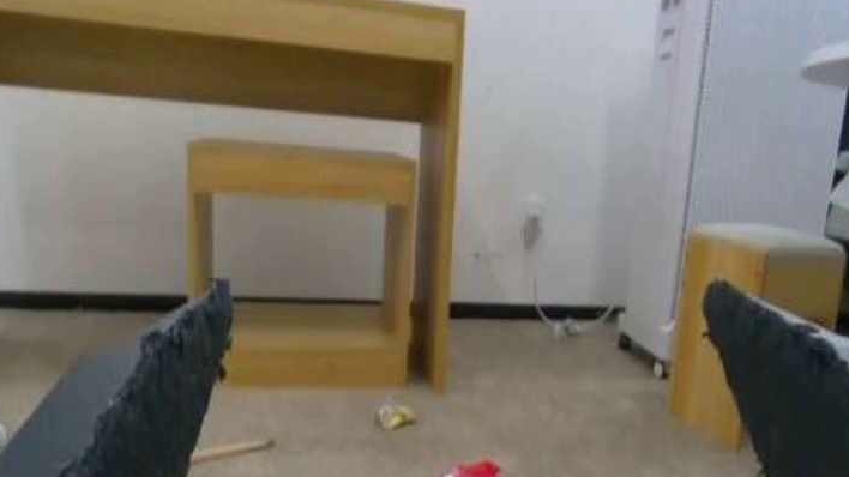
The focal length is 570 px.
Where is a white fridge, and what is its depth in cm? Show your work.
Location: (741, 143)
Opposite edges: (643, 148), (831, 179)
Apparent span = sqrt((831 - 643)^2 + (179 - 148)^2) = 191 px
True span ≈ 60.4 cm
Depth = focal length * true span / apparent span = 570 * 60.4 / 191 = 180.3 cm
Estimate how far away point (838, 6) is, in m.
1.77
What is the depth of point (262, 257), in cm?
209.3
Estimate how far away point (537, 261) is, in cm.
235.2
